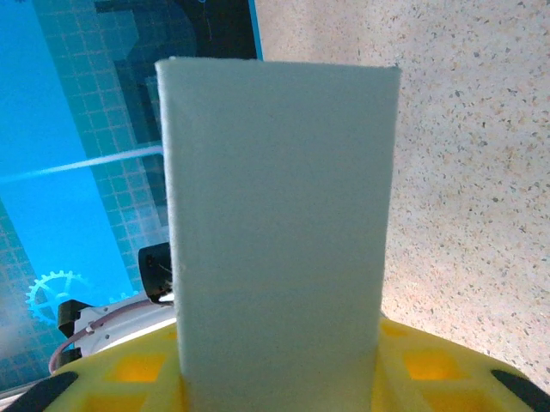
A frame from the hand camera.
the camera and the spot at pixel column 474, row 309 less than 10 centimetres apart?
nope
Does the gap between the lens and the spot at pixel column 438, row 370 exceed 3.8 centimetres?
yep
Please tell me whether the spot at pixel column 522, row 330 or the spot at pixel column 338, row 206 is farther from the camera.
spot at pixel column 522, row 330
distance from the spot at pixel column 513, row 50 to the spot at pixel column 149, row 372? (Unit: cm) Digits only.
22.6
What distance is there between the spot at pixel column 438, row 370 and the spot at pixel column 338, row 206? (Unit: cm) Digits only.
4.1
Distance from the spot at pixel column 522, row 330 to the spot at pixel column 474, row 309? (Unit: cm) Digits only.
3.8
